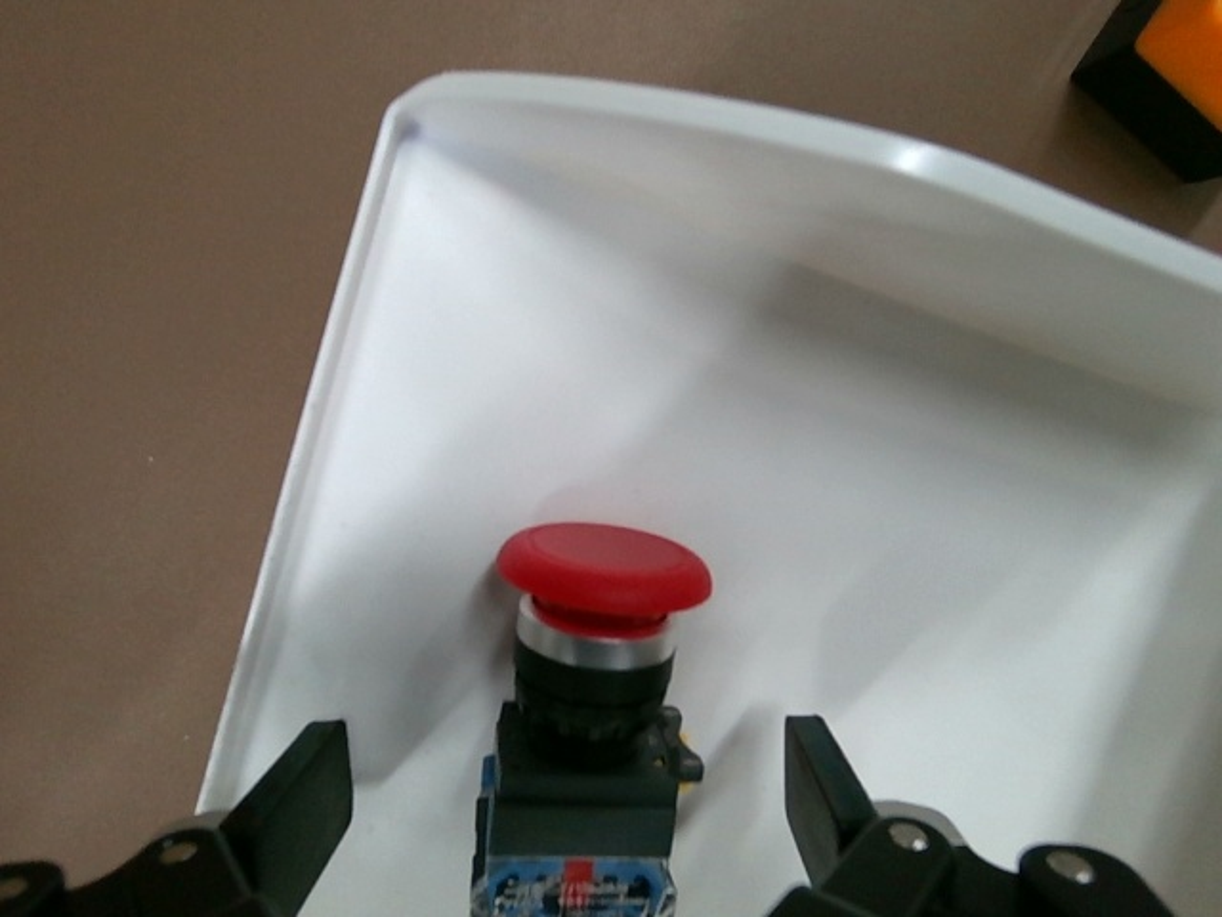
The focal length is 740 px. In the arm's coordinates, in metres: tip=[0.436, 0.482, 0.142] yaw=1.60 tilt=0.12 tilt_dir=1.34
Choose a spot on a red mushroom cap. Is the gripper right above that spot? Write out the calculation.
Red mushroom cap: pixel (600, 574)
Going straight down, the gripper lands at: (566, 730)
Gap right in the image ~ 0.005 m
Gap up in the image ~ 0.043 m
Image right, in the arm's axes = (cos(yaw), sin(yaw)) = (cos(1.60), sin(1.60)) = (-0.029, 1.000)
Image up, in the arm's axes = (-sin(yaw), cos(yaw)) = (-1.000, -0.029)
Move = gap right * image right + gap up * image up = 0.005 * (-0.029, 1.000) + 0.043 * (-1.000, -0.029) = (-0.043, 0.004) m
Goal = tip + move = (0.436, 0.482) + (-0.043, 0.004) = (0.393, 0.486) m
Distance to move = sqrt((-0.043)**2 + 0.004**2) = 0.043 m
Lined up (within 0.02 m)? 0.043 >= 0.02, so no
